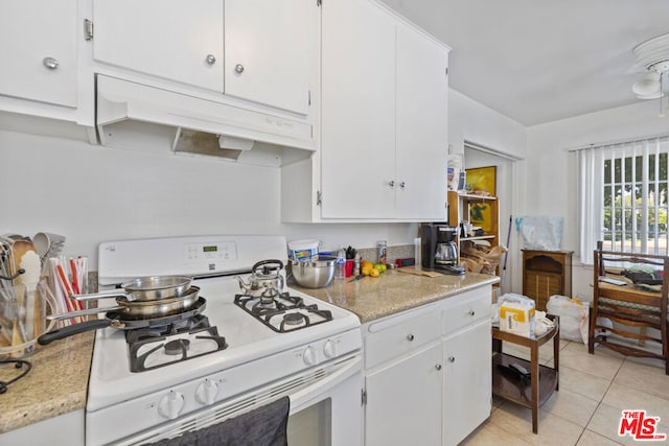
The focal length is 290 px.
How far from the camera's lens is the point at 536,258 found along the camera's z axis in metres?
3.77

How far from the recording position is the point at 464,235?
2.66 meters

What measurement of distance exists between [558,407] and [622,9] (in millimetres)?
2544

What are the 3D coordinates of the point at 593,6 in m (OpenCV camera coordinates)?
(1.51, -1.26, 1.70)

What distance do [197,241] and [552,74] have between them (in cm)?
305

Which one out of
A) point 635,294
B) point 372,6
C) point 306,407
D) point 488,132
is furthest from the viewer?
point 488,132

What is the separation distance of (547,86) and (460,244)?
65.4 inches

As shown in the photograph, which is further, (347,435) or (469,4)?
(469,4)

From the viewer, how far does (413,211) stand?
1.88m

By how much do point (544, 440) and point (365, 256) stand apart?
149cm

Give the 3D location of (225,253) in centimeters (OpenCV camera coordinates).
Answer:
(-52, 14, 139)

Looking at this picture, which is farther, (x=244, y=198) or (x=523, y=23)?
(x=523, y=23)

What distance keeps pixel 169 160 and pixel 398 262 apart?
62.7 inches

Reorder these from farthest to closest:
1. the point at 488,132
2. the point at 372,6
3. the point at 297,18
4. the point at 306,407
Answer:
the point at 488,132
the point at 372,6
the point at 297,18
the point at 306,407

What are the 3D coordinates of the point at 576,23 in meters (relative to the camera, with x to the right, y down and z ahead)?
(1.53, -1.26, 1.85)

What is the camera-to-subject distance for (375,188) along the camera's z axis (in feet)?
5.46

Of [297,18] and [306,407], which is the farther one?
[297,18]

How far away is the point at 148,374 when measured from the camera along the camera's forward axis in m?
0.68

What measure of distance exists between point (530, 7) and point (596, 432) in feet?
8.45

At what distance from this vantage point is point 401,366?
1272 millimetres

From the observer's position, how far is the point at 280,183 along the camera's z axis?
1.65 m

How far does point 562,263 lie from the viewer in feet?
11.4

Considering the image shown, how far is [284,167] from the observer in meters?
1.63
